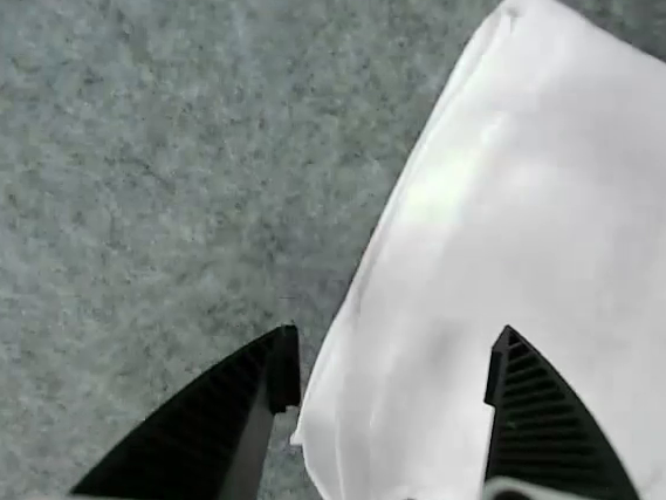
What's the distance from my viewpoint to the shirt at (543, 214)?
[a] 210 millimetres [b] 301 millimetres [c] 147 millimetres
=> [c] 147 millimetres
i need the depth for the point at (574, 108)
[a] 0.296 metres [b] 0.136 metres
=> [b] 0.136 metres
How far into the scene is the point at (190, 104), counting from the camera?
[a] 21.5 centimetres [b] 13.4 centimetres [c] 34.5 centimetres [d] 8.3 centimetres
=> [b] 13.4 centimetres
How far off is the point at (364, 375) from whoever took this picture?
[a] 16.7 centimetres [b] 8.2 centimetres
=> [a] 16.7 centimetres
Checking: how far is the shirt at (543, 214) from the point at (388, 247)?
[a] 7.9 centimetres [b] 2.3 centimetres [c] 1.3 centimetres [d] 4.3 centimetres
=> [d] 4.3 centimetres
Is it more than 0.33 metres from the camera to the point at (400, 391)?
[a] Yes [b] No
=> [b] No
